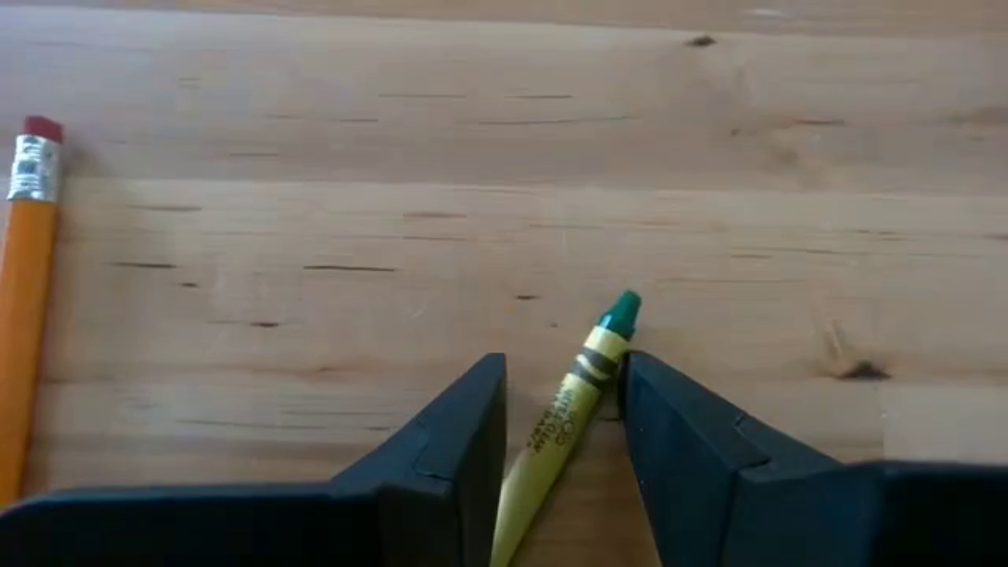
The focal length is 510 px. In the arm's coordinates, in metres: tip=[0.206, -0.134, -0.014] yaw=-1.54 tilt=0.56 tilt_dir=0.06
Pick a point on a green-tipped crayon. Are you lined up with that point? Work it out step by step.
Green-tipped crayon: at (570, 413)
Spot straight below the gripper: (561, 372)
Offset right in the image ≈ 0.002 m
Offset up in the image ≈ -0.008 m
Image right, in the arm's axes = (cos(yaw), sin(yaw)) = (cos(-1.54), sin(-1.54)) = (0.031, -1.000)
Image up, in the arm's axes = (-sin(yaw), cos(yaw)) = (1.000, 0.031)
Move = offset right × image right + offset up × image up = 0.002 × (0.031, -1.000) + (-0.008) × (1.000, 0.031) = (-0.008, -0.002) m
New position = tip + move = (0.206, -0.134) + (-0.008, -0.002) = (0.198, -0.136) m
Distance to move = √((-0.008)² + (-0.002)²) = 0.008 m
Lined up (within 0.02 m)? 0.008 < 0.02, so yes
